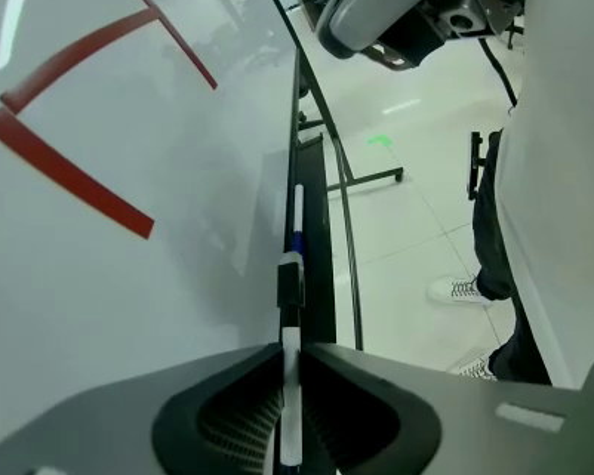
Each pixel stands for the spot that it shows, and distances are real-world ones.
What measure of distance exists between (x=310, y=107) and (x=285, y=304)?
203.0 centimetres

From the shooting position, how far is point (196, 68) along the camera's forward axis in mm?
140

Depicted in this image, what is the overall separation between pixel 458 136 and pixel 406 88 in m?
0.81

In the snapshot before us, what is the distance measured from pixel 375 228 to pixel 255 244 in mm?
1033

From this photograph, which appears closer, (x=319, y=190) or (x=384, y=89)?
(x=319, y=190)

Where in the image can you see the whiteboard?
[40, 305]

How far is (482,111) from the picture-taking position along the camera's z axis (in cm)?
124.1

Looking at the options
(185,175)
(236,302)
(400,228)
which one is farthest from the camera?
(400,228)

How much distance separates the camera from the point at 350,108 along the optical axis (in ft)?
5.80

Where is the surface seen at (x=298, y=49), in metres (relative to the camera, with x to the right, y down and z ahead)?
(0.007, -0.613, 0.599)

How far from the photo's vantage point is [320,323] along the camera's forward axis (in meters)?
0.18

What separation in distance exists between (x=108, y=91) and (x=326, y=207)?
20.8cm

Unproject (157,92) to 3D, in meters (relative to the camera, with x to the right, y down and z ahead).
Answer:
(-0.082, -0.086, 0.105)

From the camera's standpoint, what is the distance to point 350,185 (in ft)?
4.03

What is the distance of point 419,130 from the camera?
1.35 metres

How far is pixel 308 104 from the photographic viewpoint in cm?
178.7

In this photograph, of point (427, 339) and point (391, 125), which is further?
point (391, 125)

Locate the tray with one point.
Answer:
[314, 210]

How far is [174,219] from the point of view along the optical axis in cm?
10.8
